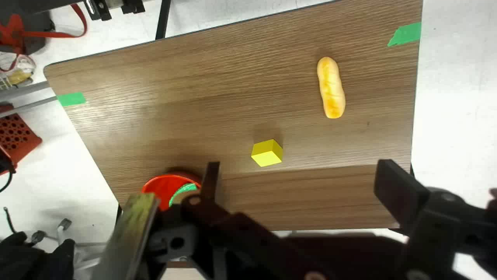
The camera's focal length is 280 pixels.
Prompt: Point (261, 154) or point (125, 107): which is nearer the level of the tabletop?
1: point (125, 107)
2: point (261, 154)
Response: 1

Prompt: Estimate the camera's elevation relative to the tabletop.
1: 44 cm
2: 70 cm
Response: 1

